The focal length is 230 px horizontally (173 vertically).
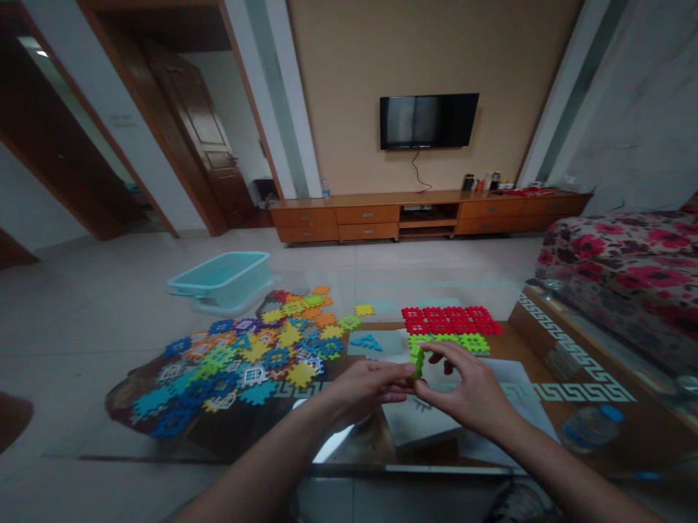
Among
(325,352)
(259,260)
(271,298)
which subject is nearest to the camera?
(325,352)

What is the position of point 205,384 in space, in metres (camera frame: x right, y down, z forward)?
(-0.274, 0.311, 0.457)

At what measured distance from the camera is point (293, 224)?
2.00 metres

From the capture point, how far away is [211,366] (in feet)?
1.63

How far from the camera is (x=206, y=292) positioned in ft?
2.02

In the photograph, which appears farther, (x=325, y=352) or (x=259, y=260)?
(x=259, y=260)

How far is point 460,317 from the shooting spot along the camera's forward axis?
21.86 inches

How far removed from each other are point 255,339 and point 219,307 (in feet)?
0.70

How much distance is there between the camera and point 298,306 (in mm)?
654

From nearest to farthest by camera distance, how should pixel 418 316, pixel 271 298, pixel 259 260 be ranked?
1. pixel 418 316
2. pixel 259 260
3. pixel 271 298

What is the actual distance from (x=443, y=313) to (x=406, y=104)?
14.116 ft

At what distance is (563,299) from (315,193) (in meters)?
2.04

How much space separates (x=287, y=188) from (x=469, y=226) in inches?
66.50

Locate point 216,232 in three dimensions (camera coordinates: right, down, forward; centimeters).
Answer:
(-153.6, -45.4, 275.1)

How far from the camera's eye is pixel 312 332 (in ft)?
1.84

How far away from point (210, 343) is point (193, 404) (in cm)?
16.5

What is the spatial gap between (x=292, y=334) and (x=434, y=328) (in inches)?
13.61

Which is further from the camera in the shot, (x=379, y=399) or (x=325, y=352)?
(x=325, y=352)

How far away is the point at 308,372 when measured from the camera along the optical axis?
457 mm

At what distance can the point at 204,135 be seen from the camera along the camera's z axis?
226.4cm

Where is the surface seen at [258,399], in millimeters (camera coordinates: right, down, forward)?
(-164, 332, 428)

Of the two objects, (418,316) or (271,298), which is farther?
(271,298)

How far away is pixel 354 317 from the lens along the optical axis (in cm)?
59.8
